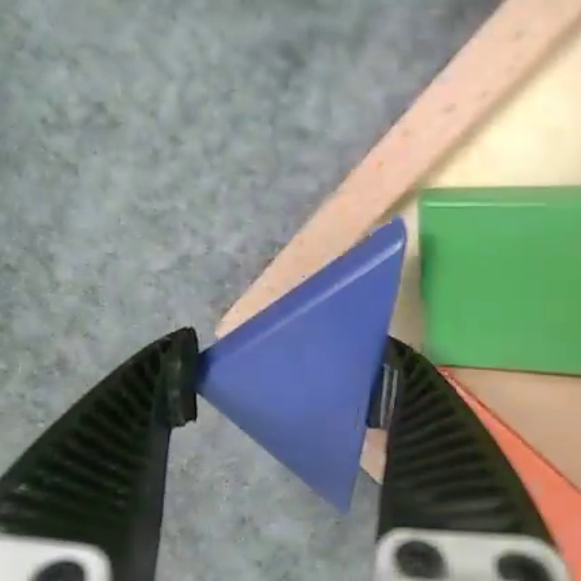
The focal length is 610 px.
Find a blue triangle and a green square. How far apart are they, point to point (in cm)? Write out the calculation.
Blue triangle: pixel (293, 374), depth ≈ 11.7 cm
Green square: pixel (527, 268), depth ≈ 11.2 cm
Difference across the image ≈ 4.7 cm
Depth difference = 11.7 - 11.2 = 0.5 cm
Straight-line distance = sqrt(difference across the image^2 + depth difference^2) = sqrt(4.7^2 + 0.5^2) = 4.7 cm
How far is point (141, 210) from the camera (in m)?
0.15
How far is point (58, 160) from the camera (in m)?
0.15
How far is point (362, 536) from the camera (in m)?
0.17
